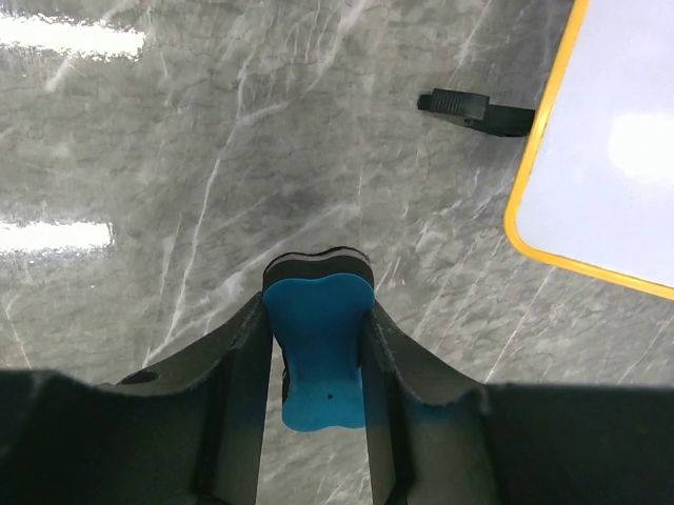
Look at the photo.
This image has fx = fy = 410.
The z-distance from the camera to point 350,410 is 15.2 cm.
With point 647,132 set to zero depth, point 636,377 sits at 31.4 cm.
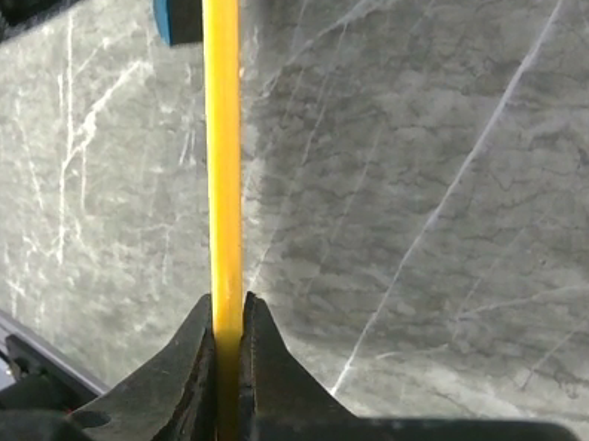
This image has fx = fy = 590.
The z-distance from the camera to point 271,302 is 36.3 cm.
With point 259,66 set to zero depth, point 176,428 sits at -24.4 cm.
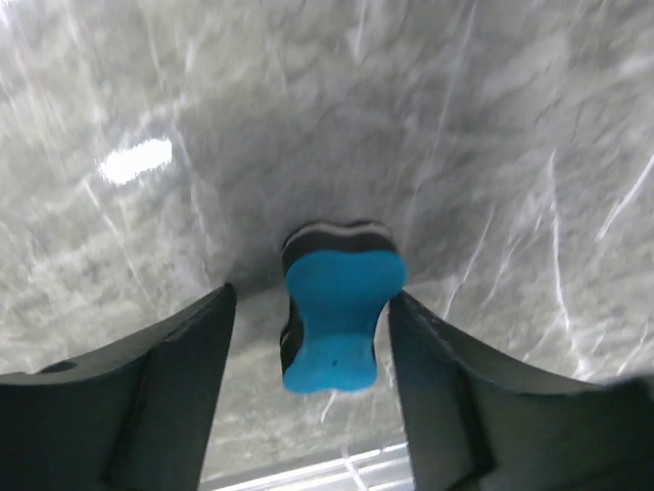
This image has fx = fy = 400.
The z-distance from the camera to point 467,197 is 13.8 cm.
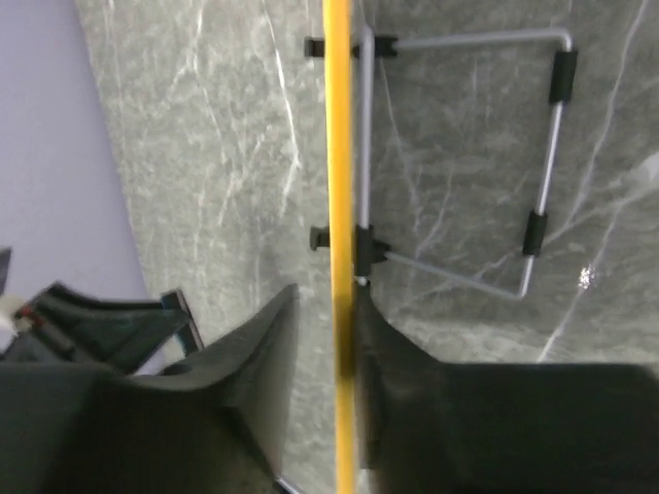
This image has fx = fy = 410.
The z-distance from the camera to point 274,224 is 42.4 cm.
